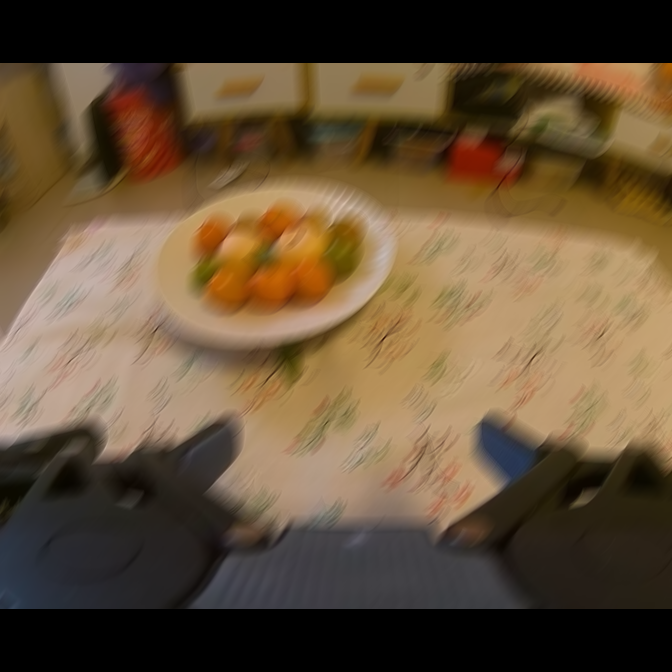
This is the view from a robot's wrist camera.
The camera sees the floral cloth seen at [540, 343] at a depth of 11.3 inches.
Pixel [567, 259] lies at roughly 14.0 inches from the camera.
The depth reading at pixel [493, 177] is 40.7 inches.
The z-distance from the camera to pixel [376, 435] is 9.7 inches.
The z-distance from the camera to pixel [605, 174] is 38.9 inches.
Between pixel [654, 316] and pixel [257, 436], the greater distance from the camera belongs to pixel [654, 316].
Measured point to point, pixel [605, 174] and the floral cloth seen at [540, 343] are 46.6 inches apart.
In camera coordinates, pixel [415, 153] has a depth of 41.6 inches.
